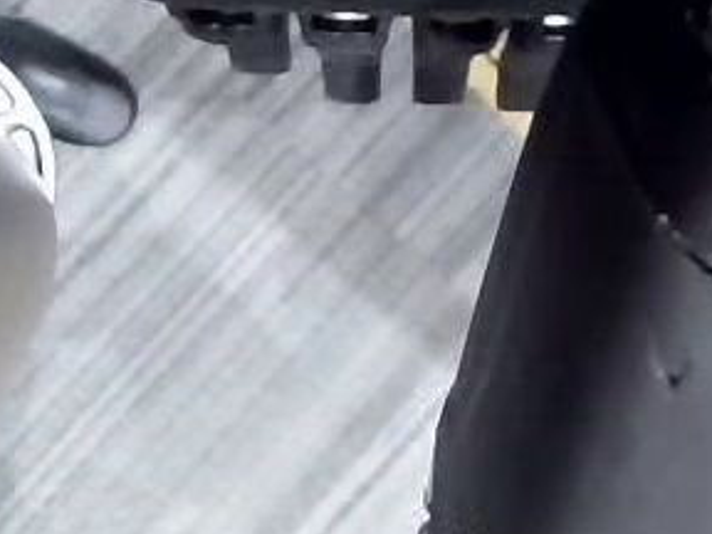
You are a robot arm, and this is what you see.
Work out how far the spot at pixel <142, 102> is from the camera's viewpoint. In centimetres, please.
approx. 59.9 cm
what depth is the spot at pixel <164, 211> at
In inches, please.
approx. 24.7 in
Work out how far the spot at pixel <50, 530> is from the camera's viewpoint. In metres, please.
approx. 0.702 m
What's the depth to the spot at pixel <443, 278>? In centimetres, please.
approx. 67.3 cm
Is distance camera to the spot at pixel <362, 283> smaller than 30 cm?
no
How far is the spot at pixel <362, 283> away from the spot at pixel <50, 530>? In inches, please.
approx. 13.4 in
